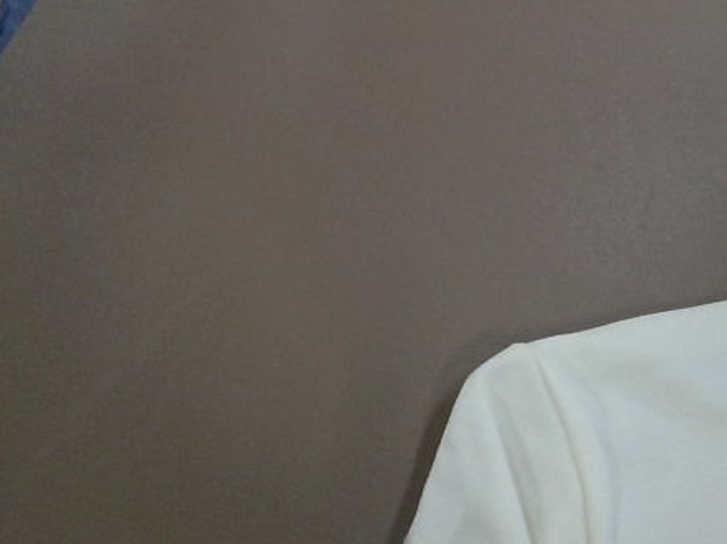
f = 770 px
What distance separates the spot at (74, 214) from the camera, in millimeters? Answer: Roughly 211 mm.
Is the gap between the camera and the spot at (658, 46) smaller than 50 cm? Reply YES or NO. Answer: YES.
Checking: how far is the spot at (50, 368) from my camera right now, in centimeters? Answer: Roughly 19.3 cm.
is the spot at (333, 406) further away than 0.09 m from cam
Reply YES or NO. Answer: YES.
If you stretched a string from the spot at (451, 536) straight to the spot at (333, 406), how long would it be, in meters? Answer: Roughly 0.044 m.
